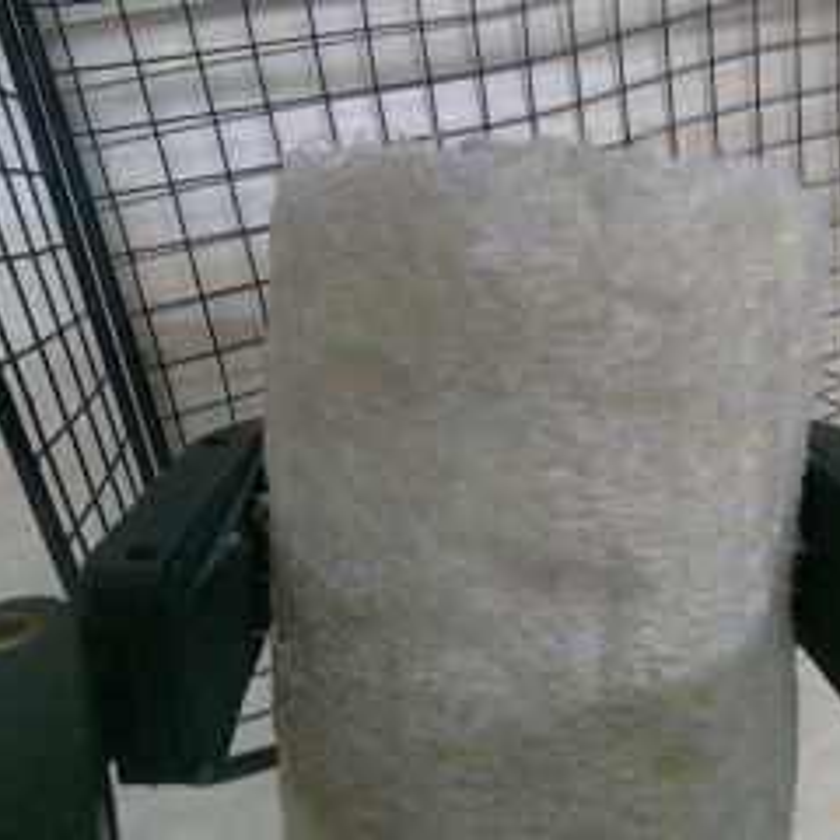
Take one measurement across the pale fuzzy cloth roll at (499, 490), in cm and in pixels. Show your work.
Real size ≈ 5.5 cm
Endpoints: (271, 490), (796, 490)
Size in the image = 796 - 271 = 525 px
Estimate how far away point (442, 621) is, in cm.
7.3
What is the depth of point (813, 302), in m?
0.074
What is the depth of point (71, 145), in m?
0.160
